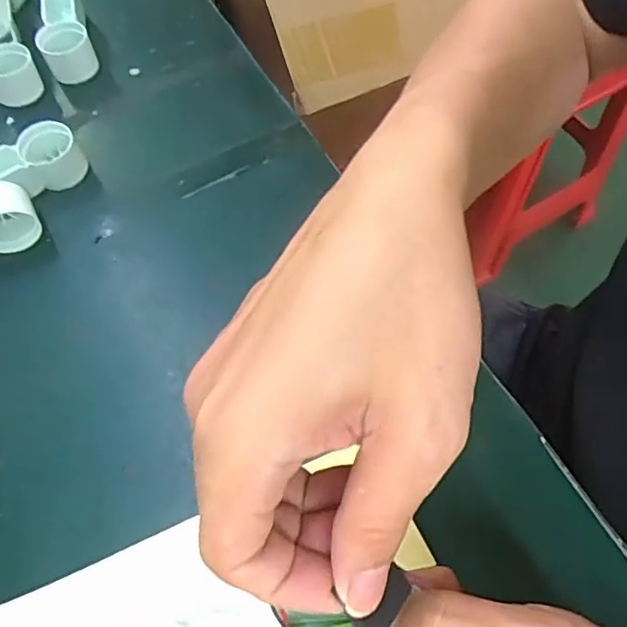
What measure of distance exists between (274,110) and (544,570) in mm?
378

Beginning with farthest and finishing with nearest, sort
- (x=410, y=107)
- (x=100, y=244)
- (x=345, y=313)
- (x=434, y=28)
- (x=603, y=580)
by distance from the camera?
(x=434, y=28) → (x=100, y=244) → (x=603, y=580) → (x=410, y=107) → (x=345, y=313)

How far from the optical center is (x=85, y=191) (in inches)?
17.51

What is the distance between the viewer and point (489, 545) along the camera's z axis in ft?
1.101

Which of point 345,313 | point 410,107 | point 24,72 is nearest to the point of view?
point 345,313

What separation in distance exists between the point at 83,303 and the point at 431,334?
31.8 cm

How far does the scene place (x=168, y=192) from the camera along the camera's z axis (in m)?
0.436

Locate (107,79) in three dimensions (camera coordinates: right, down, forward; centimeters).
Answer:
(-17.8, -20.3, 50.1)

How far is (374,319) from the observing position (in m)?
0.153

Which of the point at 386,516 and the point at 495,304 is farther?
the point at 495,304

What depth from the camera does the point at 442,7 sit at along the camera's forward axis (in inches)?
28.11

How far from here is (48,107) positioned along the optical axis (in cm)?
49.3

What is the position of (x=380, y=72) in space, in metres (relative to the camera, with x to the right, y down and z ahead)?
(0.056, -0.202, 0.483)

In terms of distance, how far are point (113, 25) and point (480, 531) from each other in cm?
52.9

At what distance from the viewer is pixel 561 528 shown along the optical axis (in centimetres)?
32.8

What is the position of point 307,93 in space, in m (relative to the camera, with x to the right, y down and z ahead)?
(-0.005, -0.185, 0.486)

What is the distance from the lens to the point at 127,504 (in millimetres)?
337

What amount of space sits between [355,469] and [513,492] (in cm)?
20.8

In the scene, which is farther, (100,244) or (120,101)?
(120,101)

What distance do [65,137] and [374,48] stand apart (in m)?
0.264

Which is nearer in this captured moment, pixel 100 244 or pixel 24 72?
pixel 100 244

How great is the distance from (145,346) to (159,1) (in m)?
0.359

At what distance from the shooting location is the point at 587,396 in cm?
35.2
